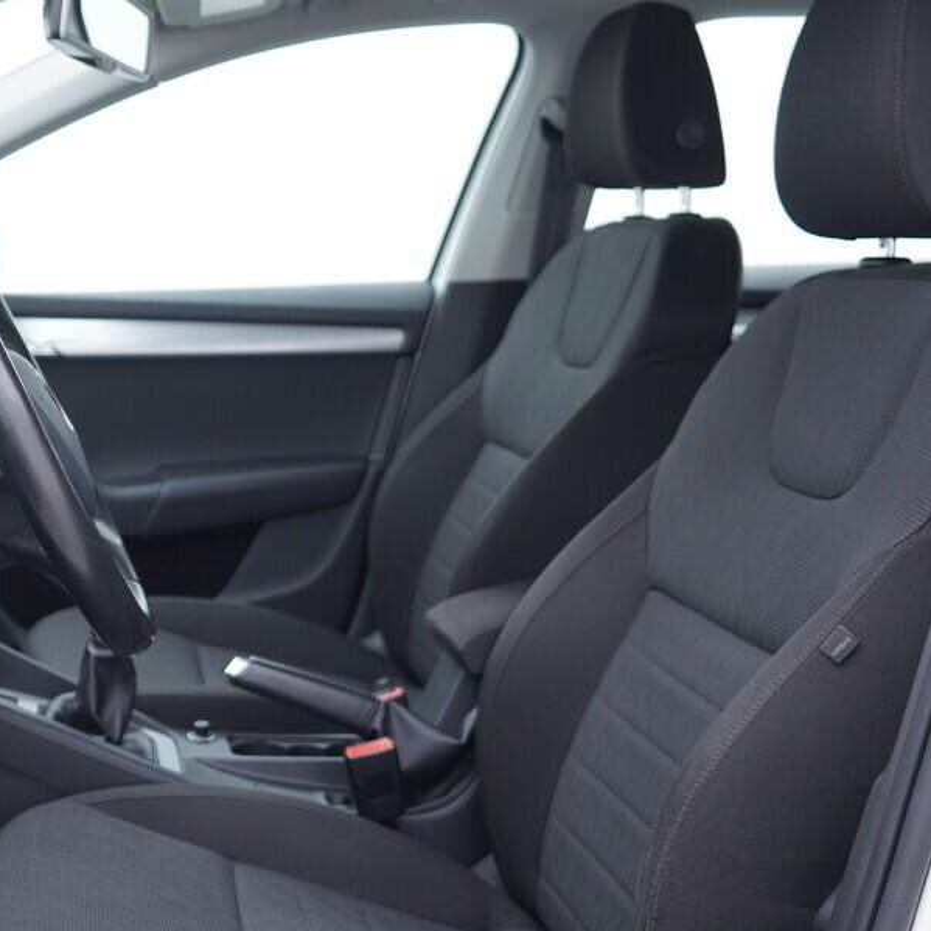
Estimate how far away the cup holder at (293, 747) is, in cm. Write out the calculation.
Edges: (231, 744), (350, 744)
Actual size ≈ 12.0 cm
Size in pixels = 350 - 231 = 119 px
Focal length ≈ 1590 px
Distance from the camera = focal length · actual size / size in pixels = 1590 · 12.0 / 119 = 160.3 cm
